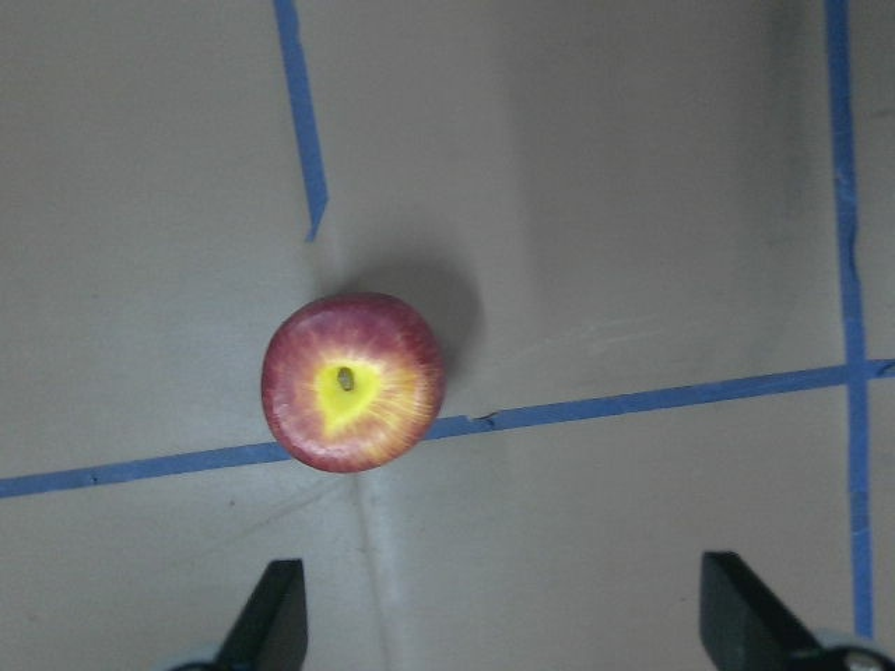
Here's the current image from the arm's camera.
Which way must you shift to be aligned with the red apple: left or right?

left

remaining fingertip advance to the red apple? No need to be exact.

Approximately 95 millimeters.

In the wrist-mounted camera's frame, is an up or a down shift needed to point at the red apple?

The answer is up.

